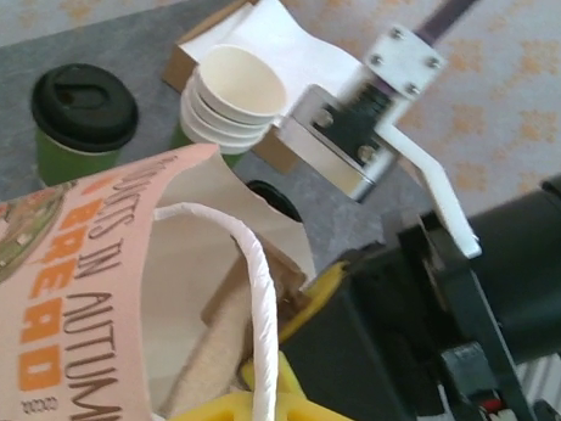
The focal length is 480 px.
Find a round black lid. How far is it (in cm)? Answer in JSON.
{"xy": [84, 107], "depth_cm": 39.2}
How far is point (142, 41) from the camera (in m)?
0.64
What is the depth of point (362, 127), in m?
0.16
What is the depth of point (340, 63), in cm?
70.6
